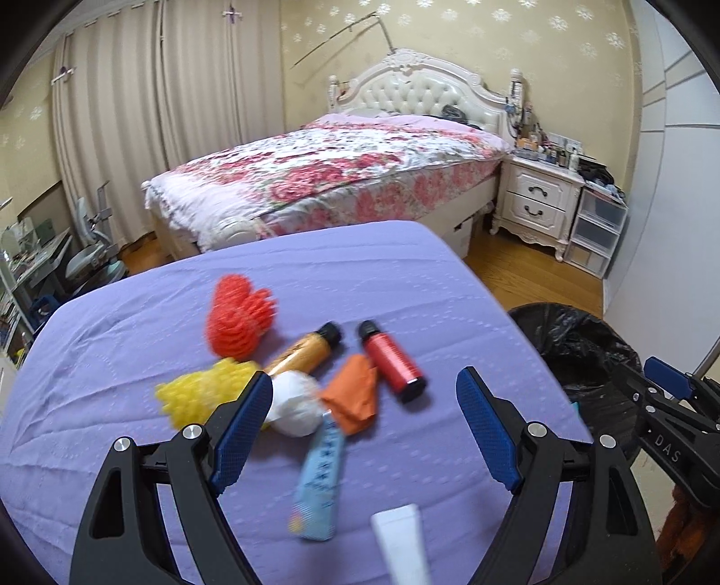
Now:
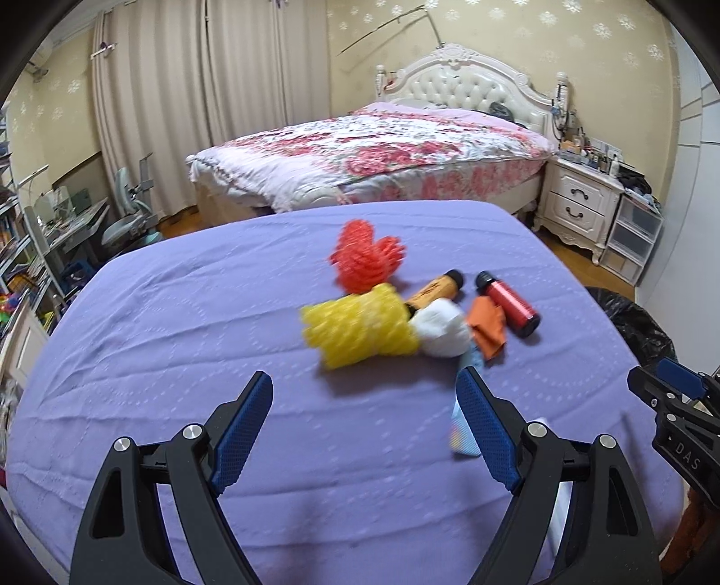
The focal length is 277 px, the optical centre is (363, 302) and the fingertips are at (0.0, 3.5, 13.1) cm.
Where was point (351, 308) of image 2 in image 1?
[192, 387]
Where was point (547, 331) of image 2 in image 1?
[443, 390]
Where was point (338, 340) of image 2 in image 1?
[185, 418]
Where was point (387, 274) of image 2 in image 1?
[254, 334]
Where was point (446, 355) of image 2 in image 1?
[294, 434]
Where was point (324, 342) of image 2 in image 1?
[175, 419]
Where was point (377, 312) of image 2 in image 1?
[213, 393]
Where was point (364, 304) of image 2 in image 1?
[203, 384]
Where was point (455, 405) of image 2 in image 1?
[299, 488]
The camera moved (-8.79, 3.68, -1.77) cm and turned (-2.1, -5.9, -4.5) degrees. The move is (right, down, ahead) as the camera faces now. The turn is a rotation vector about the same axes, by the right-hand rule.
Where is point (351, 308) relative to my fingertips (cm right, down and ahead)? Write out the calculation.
In image 1: (192, 387)
Lens distortion: too large to triangulate
Depth ~ 17.3 cm
Right of the camera = (x - centre x) * depth / focal length = (351 - 363) * 17.3 / 277 = -0.7 cm
Down from the camera = (y - centre y) * depth / focal length = (308 - 302) * 17.3 / 277 = 0.4 cm
Offset = (right, down, depth) - fingertips = (-0.7, 0.4, 17.3) - (0.0, 3.5, 13.1) = (-0.7, -3.1, 4.2) cm
Is that point where the fingertips would close? no
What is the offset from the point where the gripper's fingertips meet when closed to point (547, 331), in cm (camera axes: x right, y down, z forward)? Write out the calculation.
In image 1: (443, 390)
Lens distortion: too large to triangulate
Depth ~ 20.1 cm
Right of the camera ~ 16.0 cm
Down from the camera ~ 2.5 cm
Offset = (right, down, depth) - fingertips = (16.0, 2.5, 20.1) - (0.0, 3.5, 13.1) = (16.0, -1.0, 7.0) cm
Is that point where the fingertips would close? no
